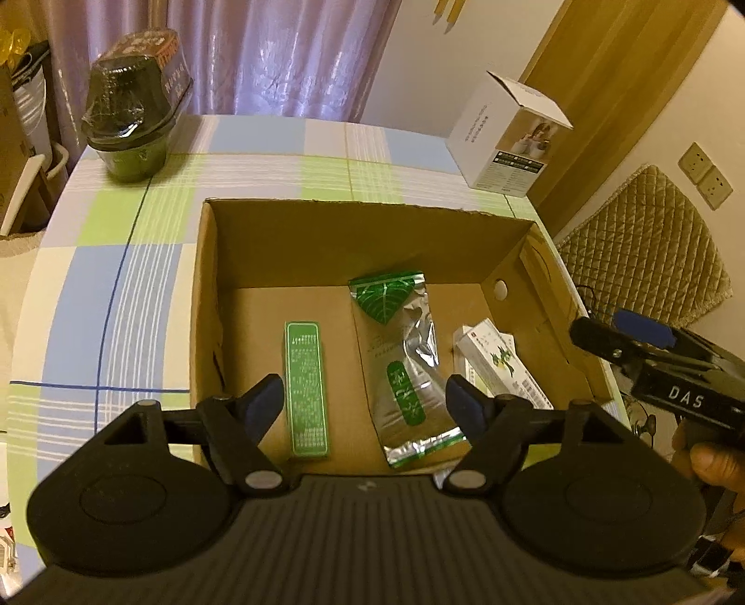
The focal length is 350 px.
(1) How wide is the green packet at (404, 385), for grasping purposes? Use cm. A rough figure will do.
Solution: 7 centimetres.
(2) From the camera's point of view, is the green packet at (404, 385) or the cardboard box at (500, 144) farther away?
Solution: The cardboard box.
